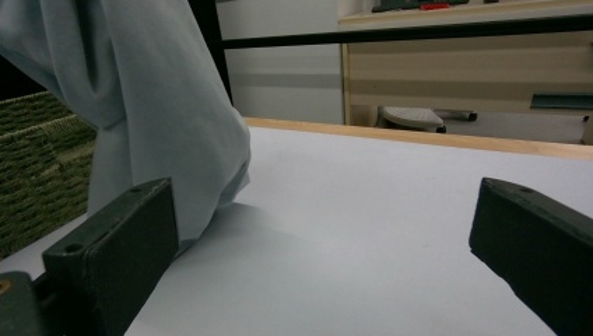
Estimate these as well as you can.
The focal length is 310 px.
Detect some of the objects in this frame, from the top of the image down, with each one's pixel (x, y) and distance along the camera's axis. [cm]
light blue cloth: [143, 73]; 21.1 cm
green woven basket: [45, 150]; 34.5 cm

